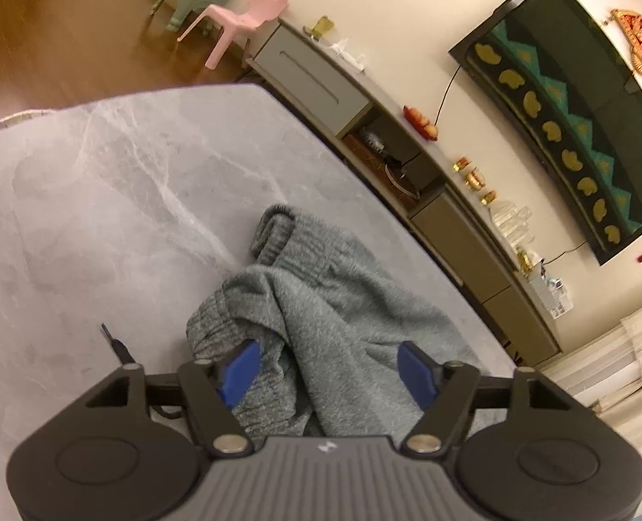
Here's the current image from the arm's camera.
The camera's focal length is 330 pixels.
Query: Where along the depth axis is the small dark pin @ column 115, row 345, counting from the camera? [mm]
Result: 166
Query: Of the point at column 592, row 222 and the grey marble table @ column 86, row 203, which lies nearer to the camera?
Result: grey marble table @ column 86, row 203
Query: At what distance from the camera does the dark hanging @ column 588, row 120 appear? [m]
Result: 1.08
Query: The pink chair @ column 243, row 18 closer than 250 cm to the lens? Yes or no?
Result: Yes.
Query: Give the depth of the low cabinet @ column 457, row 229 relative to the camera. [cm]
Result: 134
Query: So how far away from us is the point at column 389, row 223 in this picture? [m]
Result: 0.53
